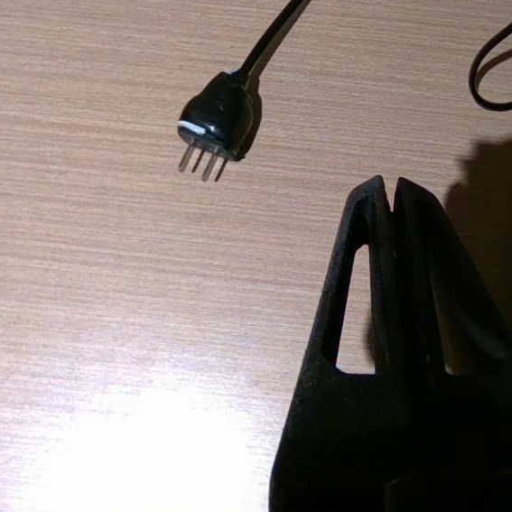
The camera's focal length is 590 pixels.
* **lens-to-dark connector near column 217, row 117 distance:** 27 centimetres
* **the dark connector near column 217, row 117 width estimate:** 3 centimetres
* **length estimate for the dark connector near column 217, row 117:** 5 centimetres
